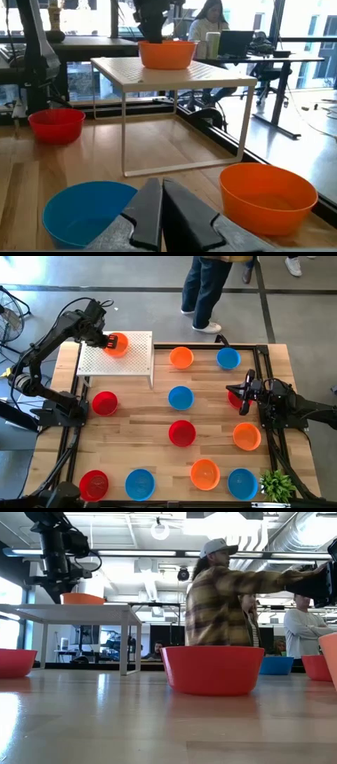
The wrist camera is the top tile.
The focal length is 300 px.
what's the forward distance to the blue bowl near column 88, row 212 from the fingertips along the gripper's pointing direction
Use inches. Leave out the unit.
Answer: 8.8
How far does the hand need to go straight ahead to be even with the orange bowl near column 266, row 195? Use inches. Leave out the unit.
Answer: 10.7
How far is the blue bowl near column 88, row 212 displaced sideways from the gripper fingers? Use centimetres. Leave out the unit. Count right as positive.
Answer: -7.3
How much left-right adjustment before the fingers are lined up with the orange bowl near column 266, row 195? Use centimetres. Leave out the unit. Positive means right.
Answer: 17.3
